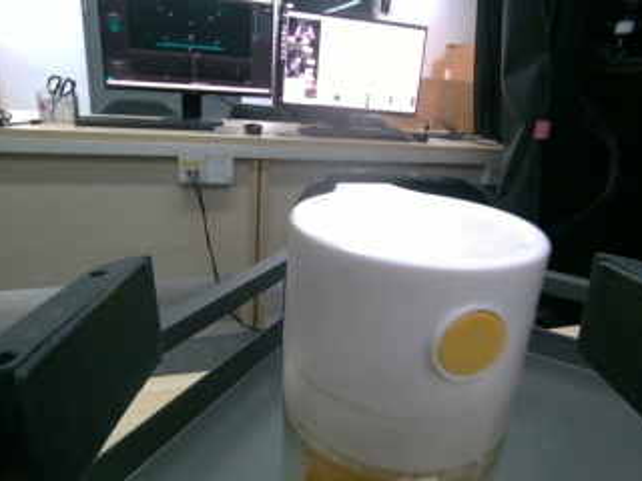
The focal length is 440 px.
**Question:** Which of the spot at pixel column 67, row 169 and the white-capped jar at column 412, row 331 is at the greater distance from the camera? Answer in a sentence.
**Answer:** The farther one is the spot at pixel column 67, row 169.

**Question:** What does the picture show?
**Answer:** A container with a white lid stands between dark gripper fingers, with a desk holding two monitors behind it.

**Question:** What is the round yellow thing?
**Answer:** It looks like a button on the side of a white lid.

**Question:** Is it more than 2 m from the camera to the spot at pixel column 77, row 161?
**Answer:** nope

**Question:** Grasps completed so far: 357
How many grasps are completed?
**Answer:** 357 grasps

